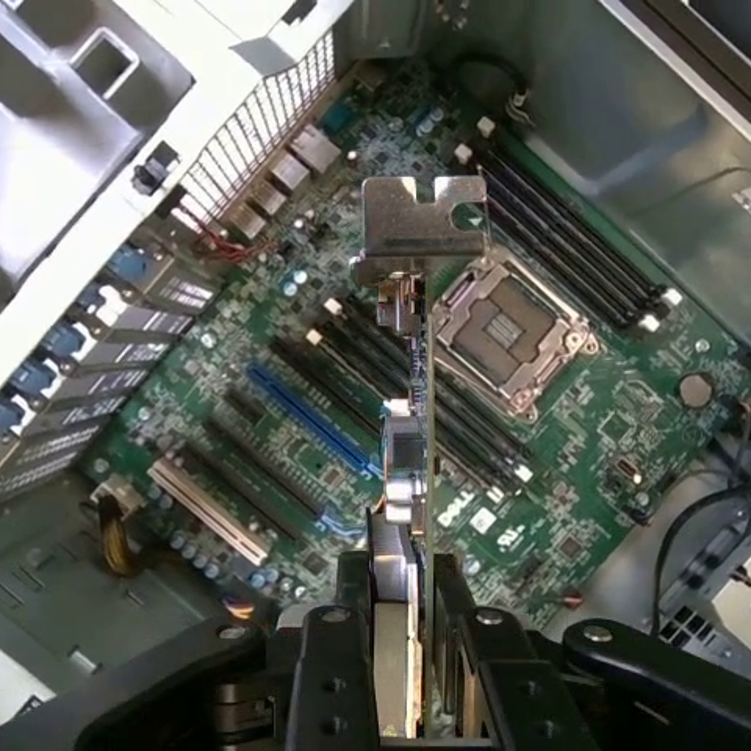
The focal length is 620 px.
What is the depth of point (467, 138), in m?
0.364
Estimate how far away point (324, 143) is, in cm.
33.4
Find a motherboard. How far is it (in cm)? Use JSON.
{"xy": [567, 437], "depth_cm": 37.5}
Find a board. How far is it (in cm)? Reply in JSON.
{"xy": [529, 546], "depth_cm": 38.0}
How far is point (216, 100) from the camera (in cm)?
21.5
